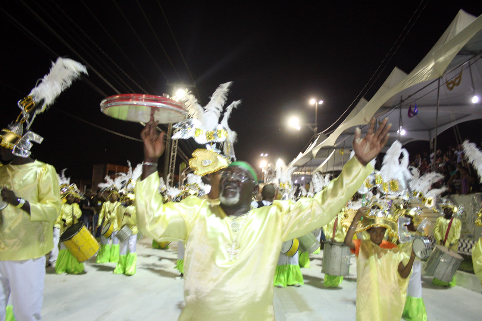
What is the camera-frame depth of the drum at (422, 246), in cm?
375.8
